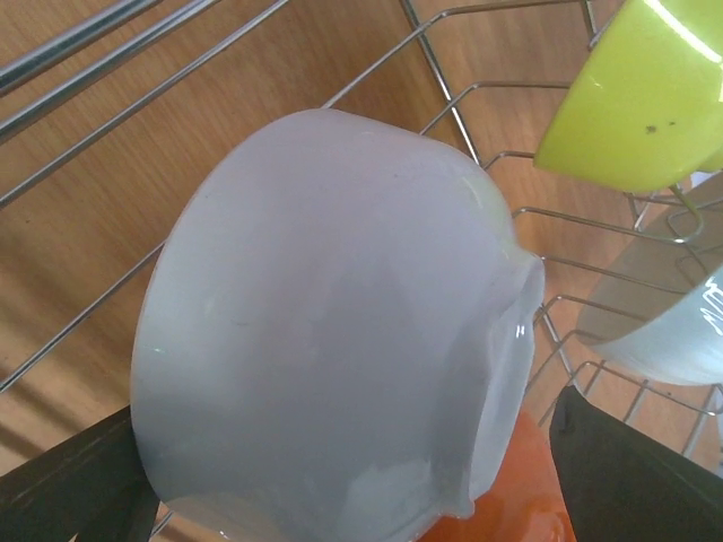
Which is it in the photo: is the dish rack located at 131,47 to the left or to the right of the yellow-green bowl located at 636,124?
left
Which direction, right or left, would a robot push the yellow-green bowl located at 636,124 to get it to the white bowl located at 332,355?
left
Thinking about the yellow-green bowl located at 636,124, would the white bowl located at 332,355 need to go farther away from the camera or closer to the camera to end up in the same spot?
farther
